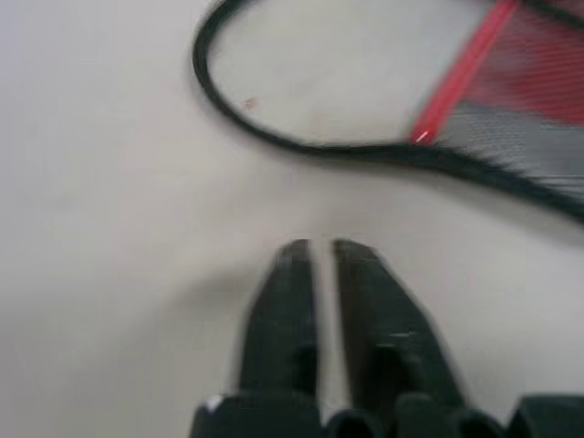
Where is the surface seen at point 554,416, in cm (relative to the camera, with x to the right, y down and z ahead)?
(3.7, 2.8, 5.0)

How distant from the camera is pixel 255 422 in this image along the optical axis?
0.049 m

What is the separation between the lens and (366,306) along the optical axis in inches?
2.74

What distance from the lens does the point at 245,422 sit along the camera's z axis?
0.160ft

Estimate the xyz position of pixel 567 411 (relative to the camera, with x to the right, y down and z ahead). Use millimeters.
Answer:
(39, 27, 50)

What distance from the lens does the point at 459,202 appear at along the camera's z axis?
5.90 inches

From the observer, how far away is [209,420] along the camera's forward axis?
0.163 feet

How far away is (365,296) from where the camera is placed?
0.071 metres

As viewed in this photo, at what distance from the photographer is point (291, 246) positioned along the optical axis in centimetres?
9.2

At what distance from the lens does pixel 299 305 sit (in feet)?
0.228

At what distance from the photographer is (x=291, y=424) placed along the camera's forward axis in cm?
4.9
